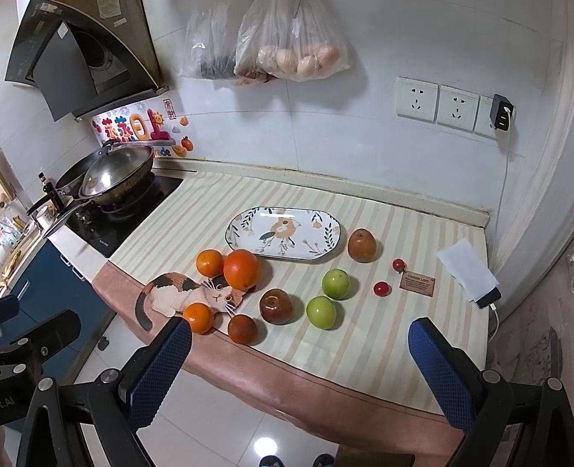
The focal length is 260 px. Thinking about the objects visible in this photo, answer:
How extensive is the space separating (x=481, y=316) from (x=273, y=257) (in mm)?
480

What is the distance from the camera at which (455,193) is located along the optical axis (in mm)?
571

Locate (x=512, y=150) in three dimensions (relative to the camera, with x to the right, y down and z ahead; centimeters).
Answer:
(49.7, -19.4, 40.9)

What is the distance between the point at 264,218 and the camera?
68.8 centimetres

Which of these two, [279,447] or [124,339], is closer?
[279,447]

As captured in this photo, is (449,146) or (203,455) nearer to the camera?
(449,146)

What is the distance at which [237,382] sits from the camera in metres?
0.413

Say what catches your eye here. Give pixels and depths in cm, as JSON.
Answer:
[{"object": "empty oval floral plate", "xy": [284, 234], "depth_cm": 64.5}]

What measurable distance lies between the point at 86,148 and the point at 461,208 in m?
1.746

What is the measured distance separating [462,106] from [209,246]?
0.680 meters

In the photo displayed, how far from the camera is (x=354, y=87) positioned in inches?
20.35

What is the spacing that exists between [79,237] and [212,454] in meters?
1.087

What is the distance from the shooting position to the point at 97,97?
2.483 feet

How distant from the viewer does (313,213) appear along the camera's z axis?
0.657 metres

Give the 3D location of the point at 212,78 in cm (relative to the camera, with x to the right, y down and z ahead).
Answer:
(-17.4, -35.8, 52.2)

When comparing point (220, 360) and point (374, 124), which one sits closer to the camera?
point (220, 360)

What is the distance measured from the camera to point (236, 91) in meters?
0.652

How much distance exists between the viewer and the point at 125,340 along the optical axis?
4.320ft
